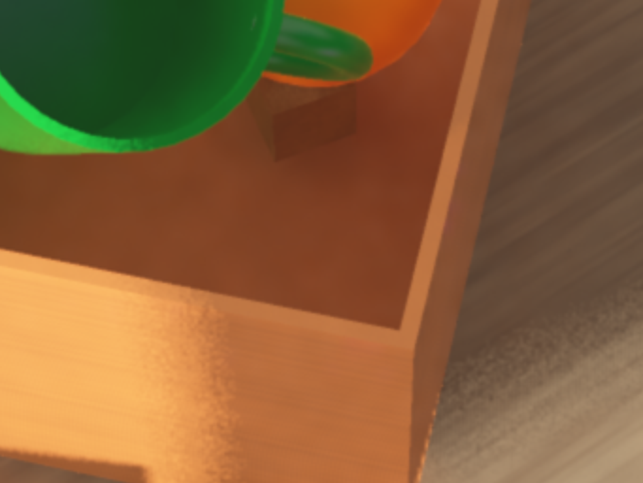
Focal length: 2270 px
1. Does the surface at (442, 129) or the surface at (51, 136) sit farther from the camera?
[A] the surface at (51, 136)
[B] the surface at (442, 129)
[B] the surface at (442, 129)
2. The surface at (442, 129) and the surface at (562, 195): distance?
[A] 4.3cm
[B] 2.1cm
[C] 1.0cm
[A] 4.3cm
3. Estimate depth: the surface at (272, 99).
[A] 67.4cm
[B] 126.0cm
[A] 67.4cm
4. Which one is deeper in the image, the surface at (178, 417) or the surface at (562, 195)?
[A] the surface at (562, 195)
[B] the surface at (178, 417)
[A] the surface at (562, 195)
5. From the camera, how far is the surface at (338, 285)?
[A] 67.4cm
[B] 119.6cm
[A] 67.4cm
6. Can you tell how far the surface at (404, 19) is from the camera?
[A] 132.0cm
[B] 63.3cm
[B] 63.3cm
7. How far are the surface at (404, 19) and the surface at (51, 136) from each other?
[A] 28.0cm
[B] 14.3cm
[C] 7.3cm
[B] 14.3cm
